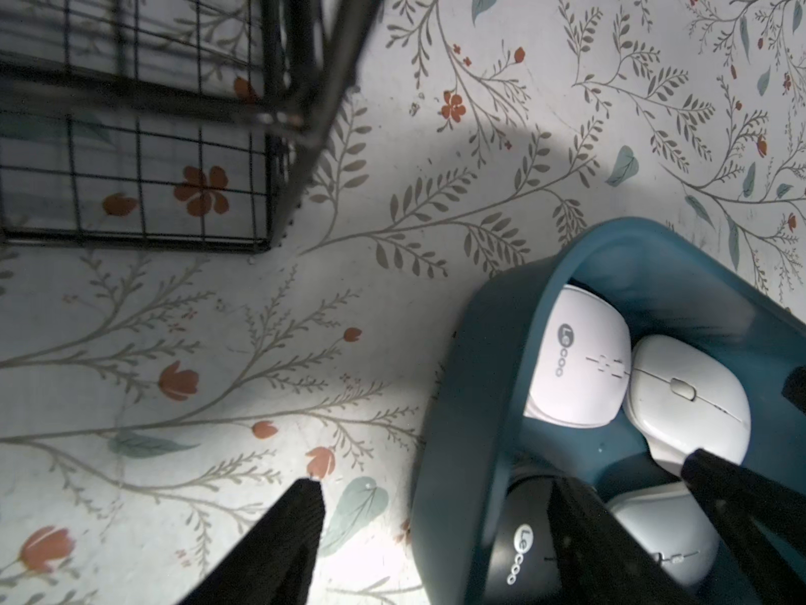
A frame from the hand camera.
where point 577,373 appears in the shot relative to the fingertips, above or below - Above
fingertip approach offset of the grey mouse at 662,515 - 4 cm
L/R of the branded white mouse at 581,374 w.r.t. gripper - Right
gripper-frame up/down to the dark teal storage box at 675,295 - 2 cm up
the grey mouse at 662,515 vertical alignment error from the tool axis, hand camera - 8 cm down
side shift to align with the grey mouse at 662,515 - 12 cm right
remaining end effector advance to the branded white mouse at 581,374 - 6 cm
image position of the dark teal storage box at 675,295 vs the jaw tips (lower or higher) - Higher
